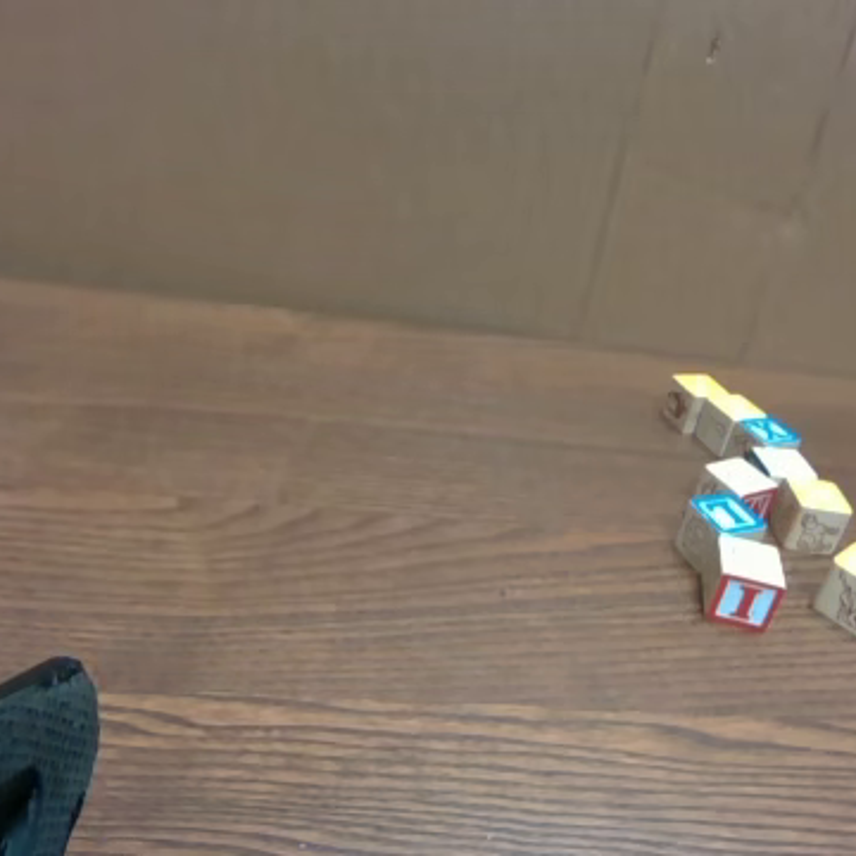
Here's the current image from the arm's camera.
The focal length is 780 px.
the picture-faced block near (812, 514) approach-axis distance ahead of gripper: 283 millimeters
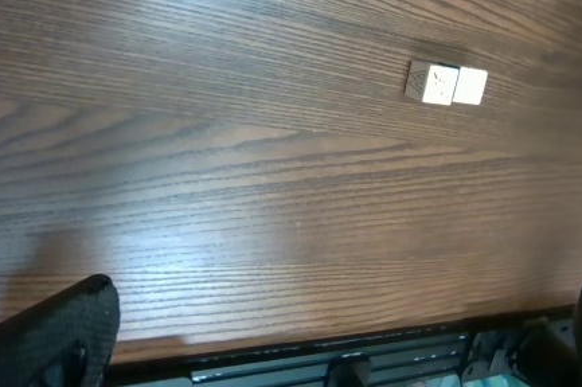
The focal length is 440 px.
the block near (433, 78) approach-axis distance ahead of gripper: 268 millimeters
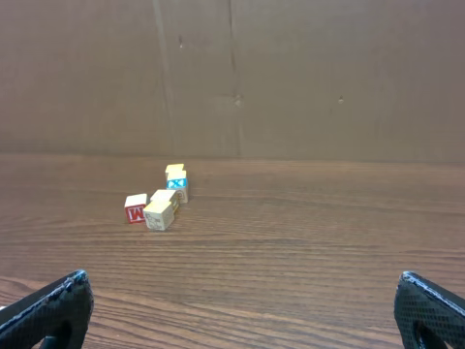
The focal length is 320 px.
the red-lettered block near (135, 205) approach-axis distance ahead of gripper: 321 millimeters
